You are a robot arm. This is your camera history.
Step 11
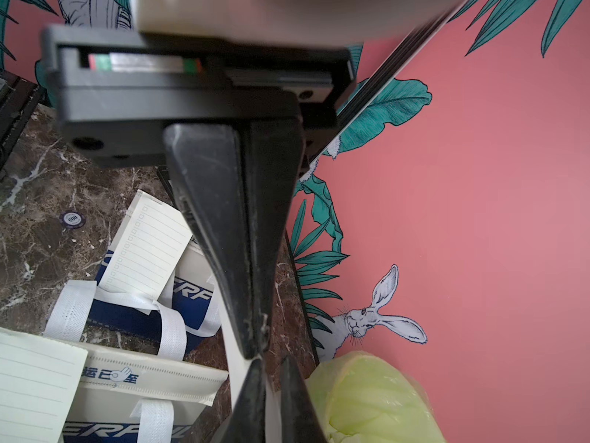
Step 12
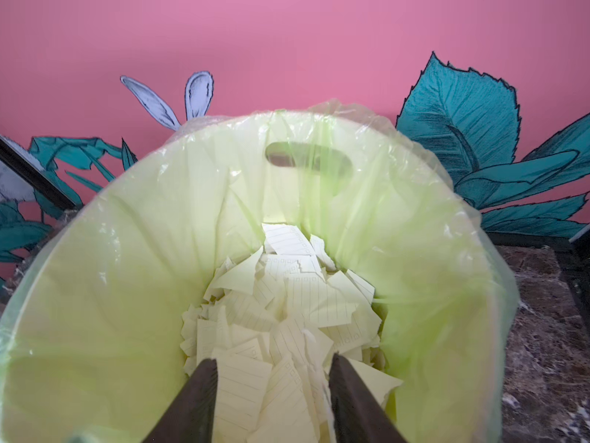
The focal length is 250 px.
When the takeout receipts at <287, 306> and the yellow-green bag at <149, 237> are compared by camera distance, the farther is the takeout receipts.
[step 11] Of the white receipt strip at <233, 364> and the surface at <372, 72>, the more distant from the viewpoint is the surface at <372, 72>.
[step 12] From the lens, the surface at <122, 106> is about 424 millimeters away.
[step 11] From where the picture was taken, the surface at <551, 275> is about 454 millimeters away.
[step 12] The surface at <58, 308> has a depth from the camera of 146 millimeters.
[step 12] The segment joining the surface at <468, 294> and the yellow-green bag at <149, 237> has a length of 244 millimeters.
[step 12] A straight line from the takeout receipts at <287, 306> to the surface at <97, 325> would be 184 millimeters long.
